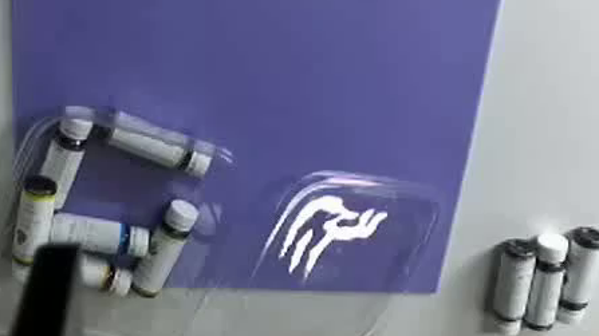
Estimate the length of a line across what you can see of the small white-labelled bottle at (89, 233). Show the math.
True size ≈ 7.4 cm
Edges: (50, 227), (150, 244)
Size in pixels = sqrt((150 - 50)^2 + (244 - 227)^2) = 101 px
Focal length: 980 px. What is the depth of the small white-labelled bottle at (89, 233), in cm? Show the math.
Depth = focal length * true size / size in pixels = 980 * 7.4 / 101 = 71.8 cm
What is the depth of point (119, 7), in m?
0.653
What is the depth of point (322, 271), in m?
0.762
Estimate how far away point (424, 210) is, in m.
0.737
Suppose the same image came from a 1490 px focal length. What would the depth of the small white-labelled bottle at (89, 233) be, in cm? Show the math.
Depth = focal length * true size / size in pixels = 1490 * 7.4 / 101 = 109.2 cm
